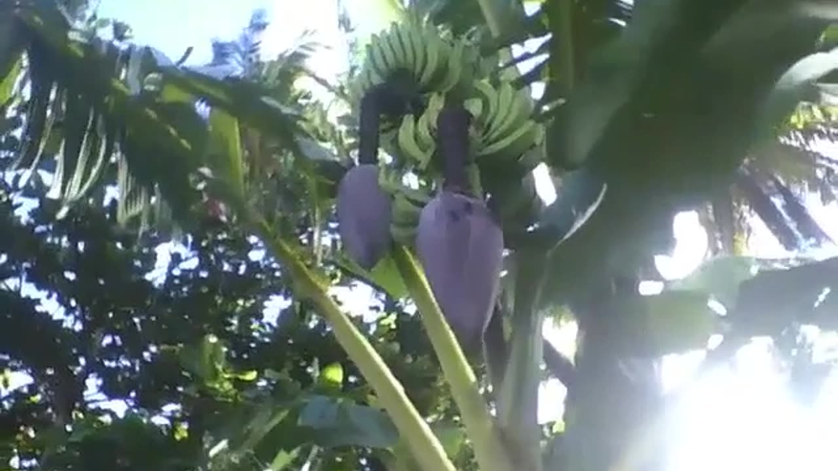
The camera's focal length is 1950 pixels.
Question: length the purple banana blossom seen at (459,240) please
Write numbers in words.
Answer: fifty-two centimetres

Question: Range to the green banana seen at (514,142)? Write numbers in words.
Answer: four hundred seventy-four centimetres

Question: Quick check: width of the purple banana blossom seen at (459,240)? Write numbers in words.
Answer: nineteen centimetres

Question: Tell me the actual length of the green banana seen at (514,142). Write numbers in words.
Answer: seventeen centimetres

Question: Work out how far the banana bunch seen at (416,59) is from the camera's viewpoint. Write numbers in words.
Answer: four hundred seventy-five centimetres

